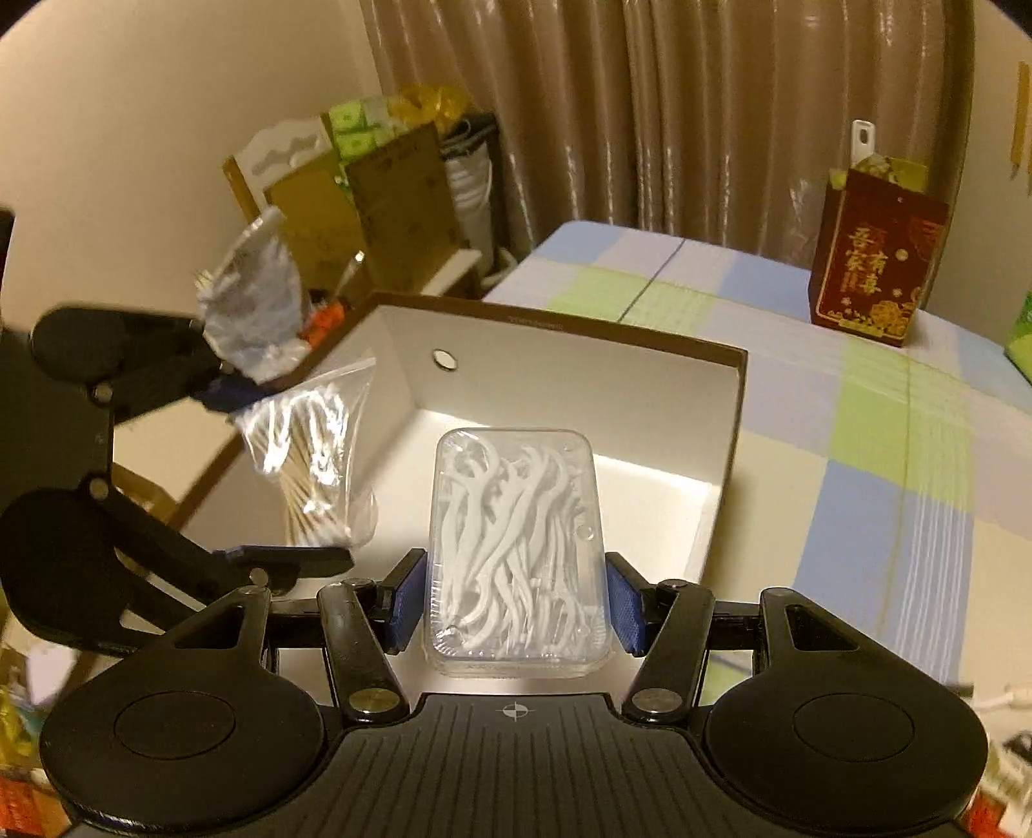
| the container near x=517, y=603 width (real) (centimetres) | 4.6 |
| the box near x=879, y=231 depth estimate (centimetres) | 29.0 |
| direct distance the container near x=517, y=603–the box near x=879, y=231 (centimetres) | 42.0 |
| camera-to-container near x=517, y=603 distance (centimetres) | 11.8 |
